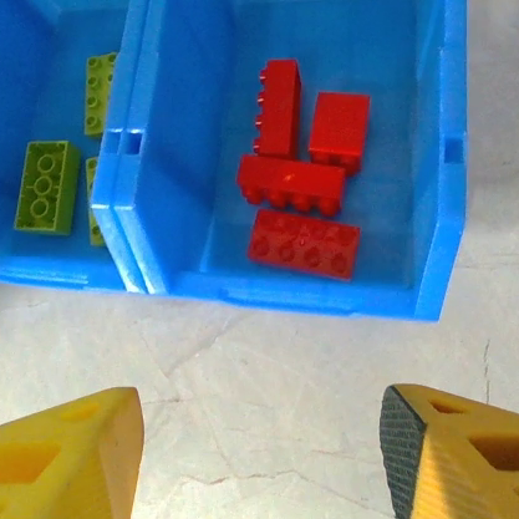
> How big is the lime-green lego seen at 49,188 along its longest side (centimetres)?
6.5 centimetres
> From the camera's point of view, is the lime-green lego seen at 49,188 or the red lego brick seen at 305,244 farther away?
The lime-green lego
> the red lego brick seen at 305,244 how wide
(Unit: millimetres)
31 millimetres
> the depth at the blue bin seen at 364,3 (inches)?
13.4 inches
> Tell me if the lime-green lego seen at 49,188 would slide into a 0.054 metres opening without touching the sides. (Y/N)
Y
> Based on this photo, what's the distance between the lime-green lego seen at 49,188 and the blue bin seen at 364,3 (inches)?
10.1 inches
